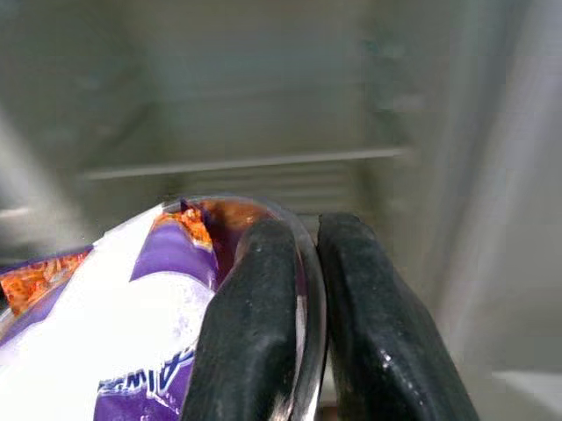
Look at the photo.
**Question:** Where along the depth axis is pixel [500, 170], counting from the camera? Tell me briefly.
**Answer:** 24.6 cm from the camera.

**Question:** Where along the depth axis is pixel [46, 351], counting from the camera? Tell me briefly.
**Answer:** 10.8 cm from the camera.

**Question:** Where along the depth axis is pixel [183, 231], counting from the camera? Tell me briefly.
**Answer:** 12.7 cm from the camera.

**Question:** Where along the depth axis is pixel [168, 301], counting from the camera? Tell me briefly.
**Answer:** 10.7 cm from the camera.

**Question:** Where along the depth axis is pixel [95, 319], counting from the camera? Tell me briefly.
**Answer:** 11.1 cm from the camera.

**Question:** Where along the depth axis is pixel [542, 107], counting from the camera? Tell me briefly.
**Answer:** 20.6 cm from the camera.

**Question:** What distance is pixel [42, 370] from the camera at? Tell me briefly.
**Answer:** Approximately 10.3 cm.

**Question:** how far is it pixel [95, 319] to pixel [542, 107]
Tell me briefly.
**Answer:** Close to 25.2 cm.

